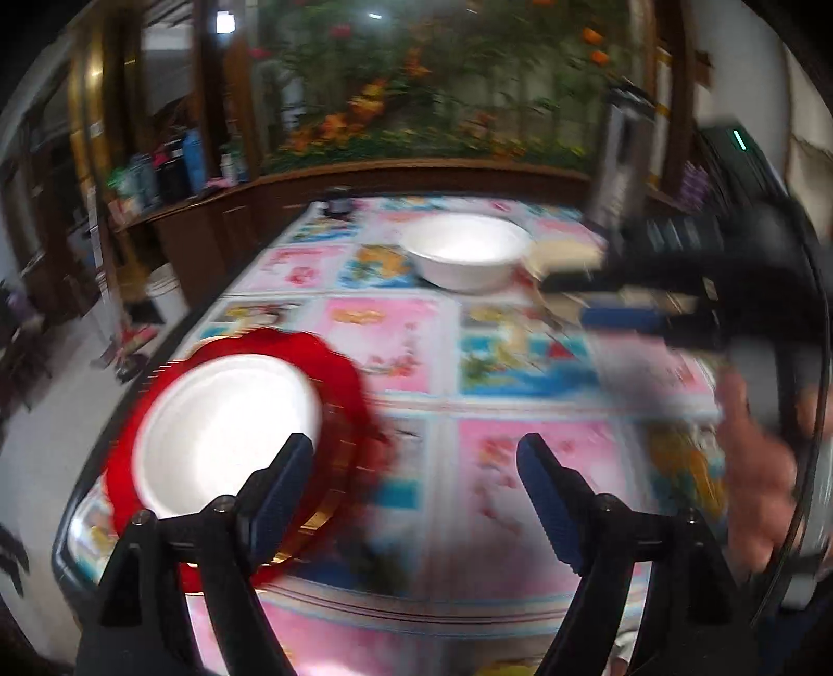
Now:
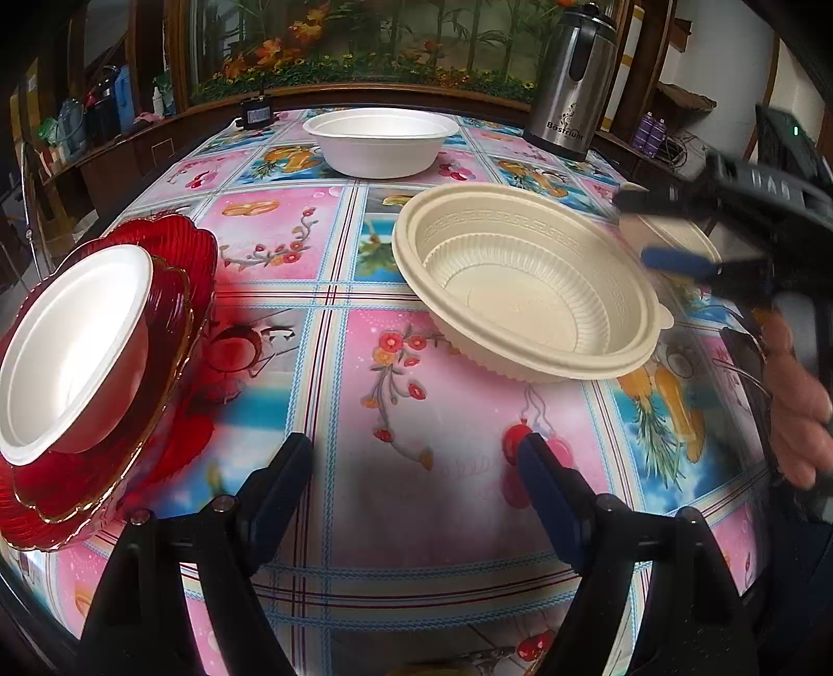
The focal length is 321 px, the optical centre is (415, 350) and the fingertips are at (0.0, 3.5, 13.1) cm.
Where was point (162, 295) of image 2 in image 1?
[323, 409]
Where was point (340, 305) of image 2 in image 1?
[452, 416]
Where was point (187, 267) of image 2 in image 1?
[327, 380]
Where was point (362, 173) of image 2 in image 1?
[451, 285]
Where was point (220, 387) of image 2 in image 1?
[358, 475]
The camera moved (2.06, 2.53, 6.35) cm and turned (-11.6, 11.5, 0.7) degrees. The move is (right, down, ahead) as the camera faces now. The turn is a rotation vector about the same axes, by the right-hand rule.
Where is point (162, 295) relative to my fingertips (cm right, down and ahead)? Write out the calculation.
Match in image 1: (323, 409)
Lens distortion: too large to triangulate
Depth ≈ 12.6 cm
Right of the camera ≈ -13.2 cm
Down from the camera ≈ -2.9 cm
From the fingertips = (right, down, depth) - fingertips = (-13.2, -2.9, 12.6) - (0.0, 3.5, 13.1) = (-13.2, -6.4, -0.5) cm
Would the fingertips close on that exact spot? no
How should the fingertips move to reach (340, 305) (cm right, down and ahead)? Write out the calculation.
Match in image 1: (452, 416)
Lens distortion: too large to triangulate
Depth ≈ 17.0 cm
Right of the camera ≈ -4.1 cm
Down from the camera ≈ -2.5 cm
From the fingertips = (right, down, depth) - fingertips = (-4.1, -2.5, 17.0) - (0.0, 3.5, 13.1) = (-4.1, -6.0, 3.9) cm
Would the fingertips close on that exact spot? no
